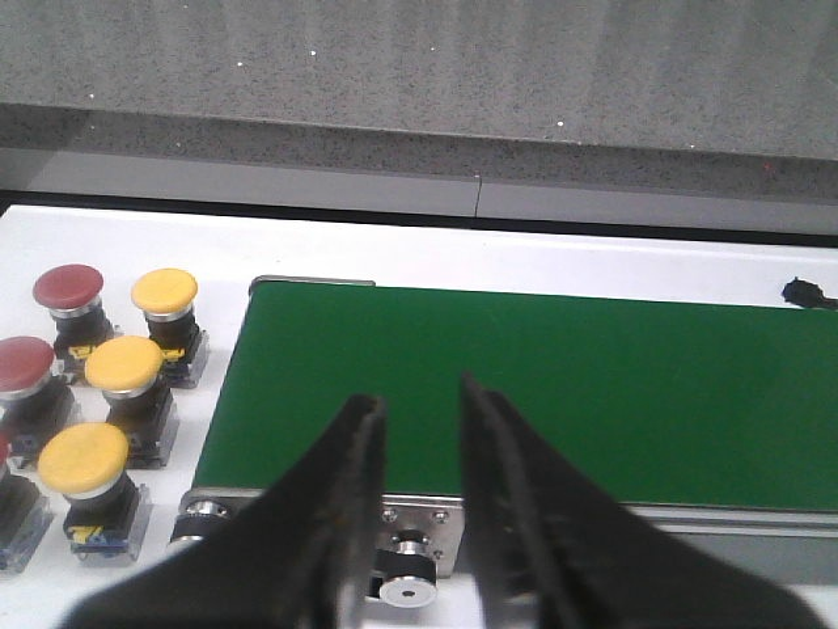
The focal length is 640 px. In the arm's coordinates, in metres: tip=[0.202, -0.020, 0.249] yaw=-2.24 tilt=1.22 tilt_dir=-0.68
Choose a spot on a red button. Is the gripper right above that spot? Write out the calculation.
Red button: pixel (68, 287)
Spot straight below the gripper: below the image
Offset right in the image ≈ -0.199 m
Offset up in the image ≈ 0.232 m
Image right, in the arm's axes = (cos(yaw), sin(yaw)) = (cos(-2.24), sin(-2.24)) = (-0.620, -0.784)
Image up, in the arm's axes = (-sin(yaw), cos(yaw)) = (0.784, -0.620)
Move = offset right × image right + offset up × image up = -0.199 × (-0.620, -0.784) + 0.232 × (0.784, -0.620) = (0.305, 0.012) m
Goal = tip + move = (0.202, -0.020) + (0.305, 0.012) = (0.507, -0.008) m
Distance to move = √(0.305² + 0.012²) = 0.305 m
Lined up (within 0.02 m)? 0.305 ≥ 0.02, so no
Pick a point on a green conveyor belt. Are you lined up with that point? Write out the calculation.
Green conveyor belt: pixel (678, 402)
Spot straight below the gripper: below the image
Offset right in the image ≈ 0.159 m
Offset up in the image ≈ 0.167 m
Image right, in the arm's axes = (cos(yaw), sin(yaw)) = (cos(-2.24), sin(-2.24)) = (-0.620, -0.784)
Image up, in the arm's axes = (-sin(yaw), cos(yaw)) = (0.784, -0.620)
Move = offset right × image right + offset up × image up = 0.159 × (-0.620, -0.784) + 0.167 × (0.784, -0.620) = (0.032, -0.228) m
Goal = tip + move = (0.202, -0.020) + (0.032, -0.228) = (0.234, -0.248) m
Distance to move = √(0.032² + (-0.228)²) = 0.230 m
Lined up (within 0.02 m)? 0.230 ≥ 0.02, so no
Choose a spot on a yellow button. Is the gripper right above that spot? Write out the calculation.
Yellow button: pixel (85, 455)
Spot straight below the gripper: below the image
Offset right in the image ≈ -0.143 m
Offset up in the image ≈ 0.115 m
Image right, in the arm's axes = (cos(yaw), sin(yaw)) = (cos(-2.24), sin(-2.24)) = (-0.620, -0.784)
Image up, in the arm's axes = (-sin(yaw), cos(yaw)) = (0.784, -0.620)
Move = offset right × image right + offset up × image up = -0.143 × (-0.620, -0.784) + 0.115 × (0.784, -0.620) = (0.179, 0.041) m
Goal = tip + move = (0.202, -0.020) + (0.179, 0.041) = (0.381, 0.021) m
Distance to move = √(0.179² + 0.041²) = 0.184 m
Lined up (within 0.02 m)? 0.184 ≥ 0.02, so no
